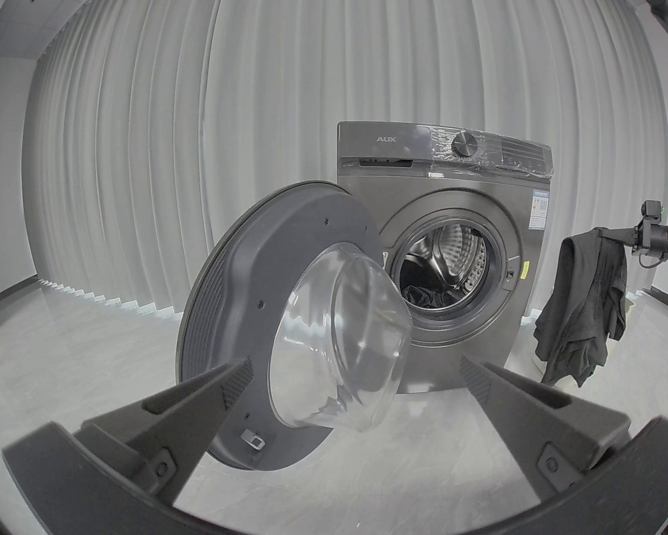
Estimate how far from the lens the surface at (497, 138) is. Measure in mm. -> 400 mm
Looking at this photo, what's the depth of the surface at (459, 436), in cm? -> 52.8 cm
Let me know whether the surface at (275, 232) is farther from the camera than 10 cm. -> yes
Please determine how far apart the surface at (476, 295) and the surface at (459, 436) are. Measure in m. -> 0.453 m
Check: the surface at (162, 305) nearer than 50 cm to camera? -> no
